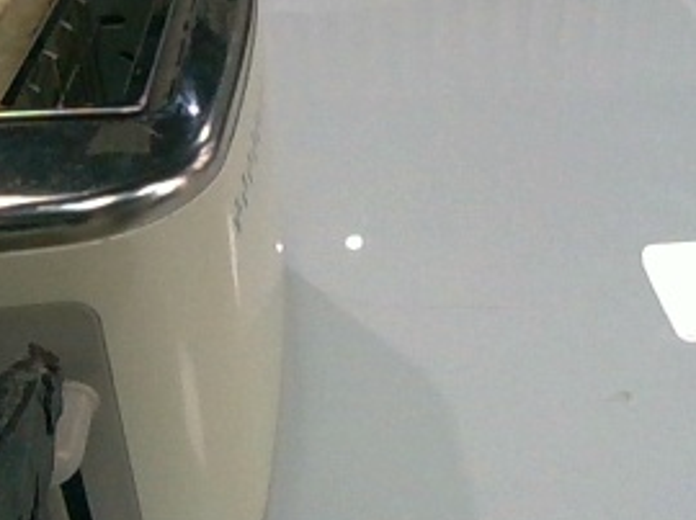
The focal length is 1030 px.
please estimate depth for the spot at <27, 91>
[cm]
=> Depth: 32.6cm.
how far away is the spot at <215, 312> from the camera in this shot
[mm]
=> 307mm or so.
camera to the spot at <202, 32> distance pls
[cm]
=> About 33.8cm from the camera.
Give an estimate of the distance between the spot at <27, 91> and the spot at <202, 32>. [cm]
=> It's about 6.0cm.
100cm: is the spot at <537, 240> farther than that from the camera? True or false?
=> false
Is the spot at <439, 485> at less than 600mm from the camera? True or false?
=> true
